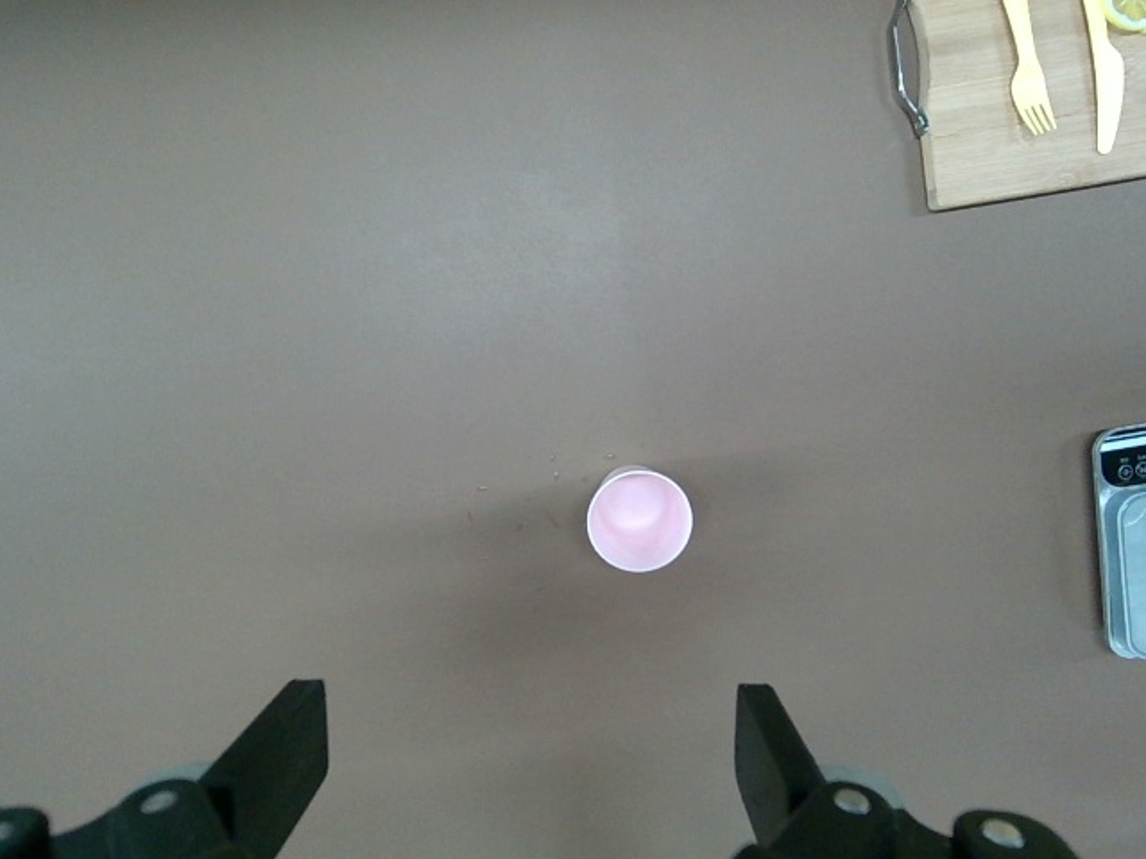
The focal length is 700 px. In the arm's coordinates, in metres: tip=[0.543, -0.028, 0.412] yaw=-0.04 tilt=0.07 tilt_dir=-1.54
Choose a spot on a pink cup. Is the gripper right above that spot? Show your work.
Pink cup: pixel (638, 510)
Going straight down, the gripper lands at: (564, 434)
Offset right in the picture ≈ 0.061 m
Offset up in the picture ≈ -0.066 m
Picture right, in the arm's axes = (cos(yaw), sin(yaw)) = (cos(-0.04), sin(-0.04)) = (0.999, -0.040)
Picture up, in the arm's axes = (-sin(yaw), cos(yaw)) = (0.040, 0.999)
Move = offset right × picture right + offset up × picture up = 0.061 × (0.999, -0.040) + (-0.066) × (0.040, 0.999) = (0.058, -0.068) m
Goal = tip + move = (0.543, -0.028) + (0.058, -0.068) = (0.601, -0.096) m
Length of the move = √(0.058² + (-0.068)²) = 0.089 m
Lined up (within 0.02 m)? 0.089 ≥ 0.02, so no
